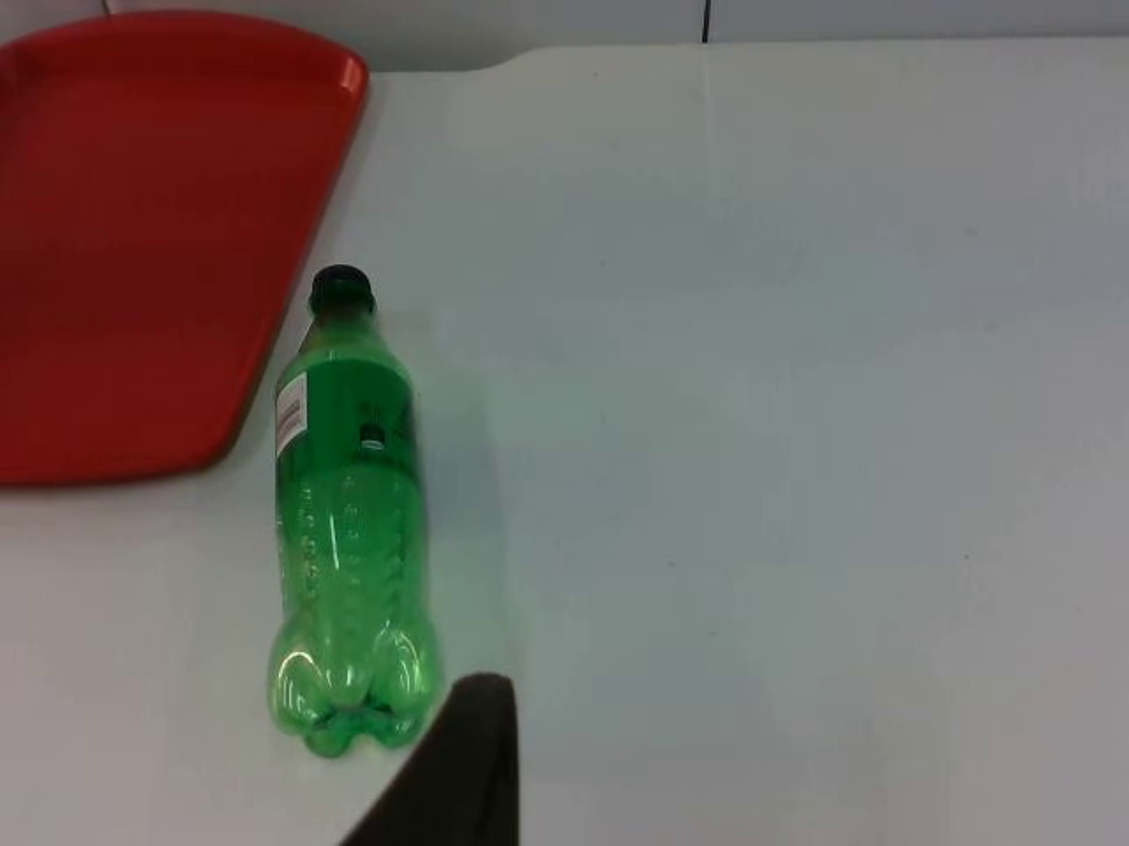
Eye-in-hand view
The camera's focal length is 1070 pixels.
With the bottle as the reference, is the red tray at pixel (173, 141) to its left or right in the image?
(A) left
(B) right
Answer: (A) left
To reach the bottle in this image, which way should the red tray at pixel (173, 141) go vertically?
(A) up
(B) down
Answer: (B) down
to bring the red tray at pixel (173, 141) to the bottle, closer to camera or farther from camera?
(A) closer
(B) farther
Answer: (A) closer
